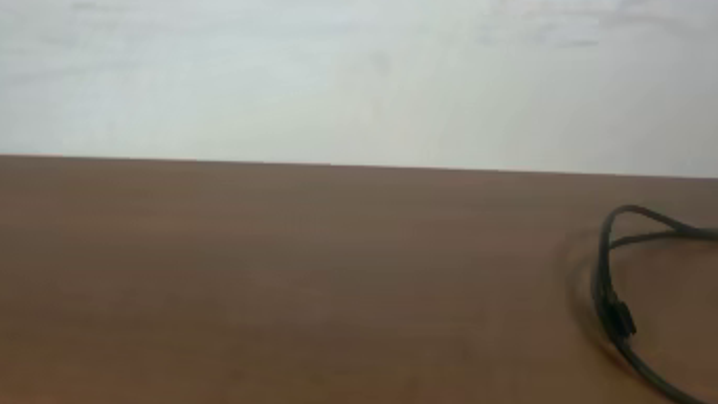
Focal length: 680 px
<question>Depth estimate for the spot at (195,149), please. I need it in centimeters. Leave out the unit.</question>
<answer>65.2</answer>
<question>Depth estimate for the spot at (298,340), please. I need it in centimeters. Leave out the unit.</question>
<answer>40.0</answer>
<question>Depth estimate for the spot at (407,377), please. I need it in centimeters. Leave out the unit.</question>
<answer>36.9</answer>
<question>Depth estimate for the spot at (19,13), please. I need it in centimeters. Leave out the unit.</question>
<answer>61.9</answer>
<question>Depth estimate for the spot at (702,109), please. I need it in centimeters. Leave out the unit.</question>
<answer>57.2</answer>
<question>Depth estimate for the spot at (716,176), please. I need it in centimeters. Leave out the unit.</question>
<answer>59.2</answer>
